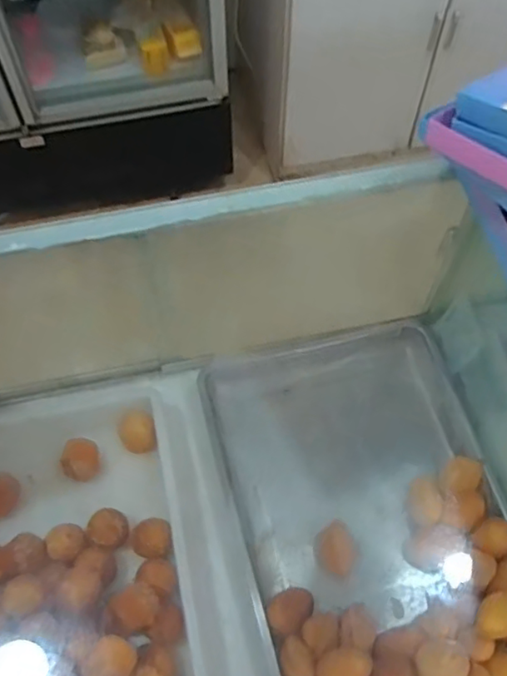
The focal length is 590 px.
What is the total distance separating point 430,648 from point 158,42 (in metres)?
1.722

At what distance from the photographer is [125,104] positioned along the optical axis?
1857mm

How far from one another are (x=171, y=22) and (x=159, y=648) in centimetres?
169.9

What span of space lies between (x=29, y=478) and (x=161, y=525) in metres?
0.235

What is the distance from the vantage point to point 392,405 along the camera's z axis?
0.950m

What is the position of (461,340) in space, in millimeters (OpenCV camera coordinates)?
(338, 13, 975)

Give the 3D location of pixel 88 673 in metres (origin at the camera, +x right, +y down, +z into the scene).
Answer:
(-0.190, 0.386, 0.618)

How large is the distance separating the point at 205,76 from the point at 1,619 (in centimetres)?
158.8

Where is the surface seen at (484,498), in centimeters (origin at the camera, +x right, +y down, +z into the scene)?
(33.8, 23.8, 83.2)

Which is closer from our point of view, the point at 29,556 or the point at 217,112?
the point at 29,556

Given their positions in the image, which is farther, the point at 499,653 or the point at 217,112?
the point at 217,112

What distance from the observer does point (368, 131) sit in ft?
6.475

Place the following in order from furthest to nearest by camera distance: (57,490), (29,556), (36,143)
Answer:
(36,143) > (57,490) > (29,556)

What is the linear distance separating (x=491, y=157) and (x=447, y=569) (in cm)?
53.3

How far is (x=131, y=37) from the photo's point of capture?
1855 mm

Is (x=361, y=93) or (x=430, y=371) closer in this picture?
(x=430, y=371)

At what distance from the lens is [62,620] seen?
688 mm

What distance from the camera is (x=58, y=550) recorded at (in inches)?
30.72

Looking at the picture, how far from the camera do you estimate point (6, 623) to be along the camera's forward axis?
67.5 centimetres

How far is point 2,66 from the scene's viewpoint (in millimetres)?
1637

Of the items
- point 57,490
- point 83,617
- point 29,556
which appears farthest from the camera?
point 57,490

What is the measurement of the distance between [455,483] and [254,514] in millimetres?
303

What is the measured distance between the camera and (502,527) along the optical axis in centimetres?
79.8
